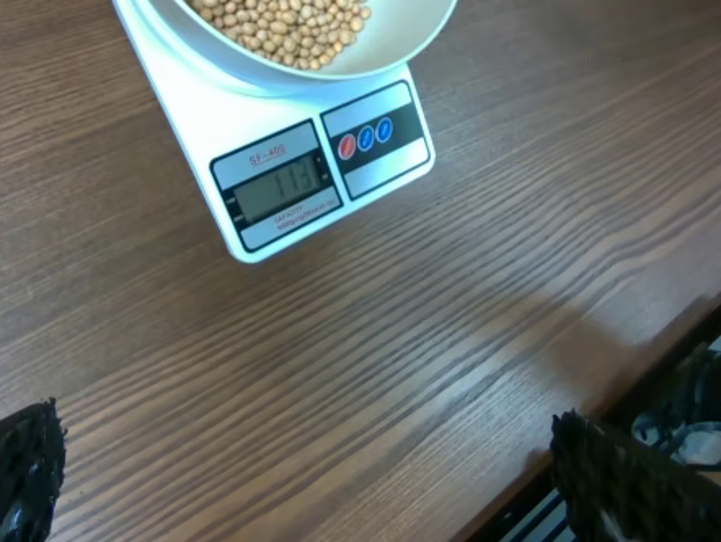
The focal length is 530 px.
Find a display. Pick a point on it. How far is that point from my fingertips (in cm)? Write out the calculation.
Where the fingertips would meet: pixel (316, 437), depth ≈ 9.5 cm
Display: pixel (271, 191), depth ≈ 29.6 cm
Ahead = object depth - fingertip depth = 29.6 - 9.5 = 20.1 cm
Right of the fingertips ≈ -2.7 cm
Down from the fingertips ≈ -6.6 cm
Straight-line distance = sqrt(ahead^2 + right^2 + down^2) = sqrt(20.1^2 + (-2.7)^2 + (-6.6)^2) = 21.3 cm
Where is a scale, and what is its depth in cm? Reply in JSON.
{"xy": [299, 152], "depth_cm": 30.1}
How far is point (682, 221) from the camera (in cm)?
47.9
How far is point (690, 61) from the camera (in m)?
0.489
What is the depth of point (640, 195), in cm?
45.5
